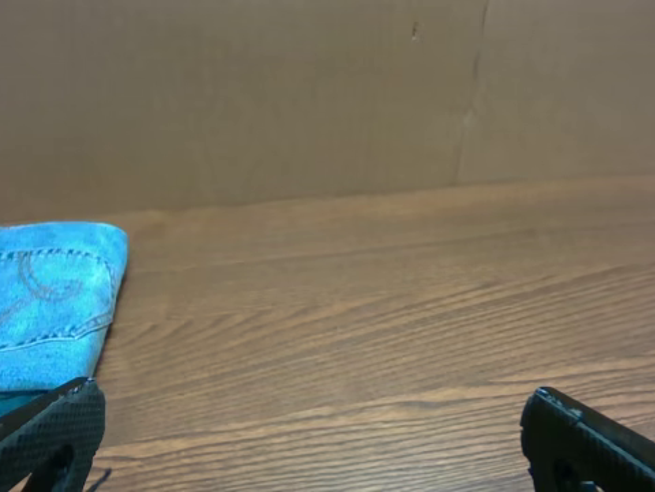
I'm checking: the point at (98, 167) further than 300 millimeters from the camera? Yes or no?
yes
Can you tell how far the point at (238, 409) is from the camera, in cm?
30.7 centimeters
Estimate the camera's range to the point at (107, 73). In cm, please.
49.6 centimeters
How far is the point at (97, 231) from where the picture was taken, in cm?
42.2 centimeters
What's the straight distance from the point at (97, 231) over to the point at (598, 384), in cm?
45.1 centimeters
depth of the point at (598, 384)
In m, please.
0.335 meters
